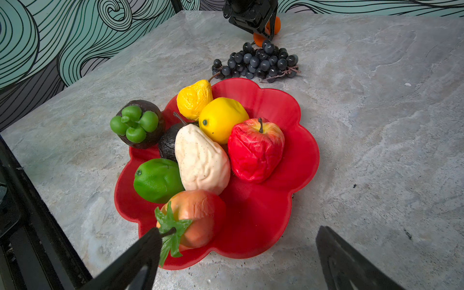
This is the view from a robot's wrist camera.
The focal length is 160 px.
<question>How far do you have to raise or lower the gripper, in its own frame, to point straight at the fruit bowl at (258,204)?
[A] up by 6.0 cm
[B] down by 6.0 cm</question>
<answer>B</answer>
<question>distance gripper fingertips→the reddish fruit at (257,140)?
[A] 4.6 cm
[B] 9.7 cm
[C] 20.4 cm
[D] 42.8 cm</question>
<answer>B</answer>
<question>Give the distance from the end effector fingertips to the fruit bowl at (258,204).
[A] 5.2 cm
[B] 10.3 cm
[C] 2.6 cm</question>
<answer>B</answer>
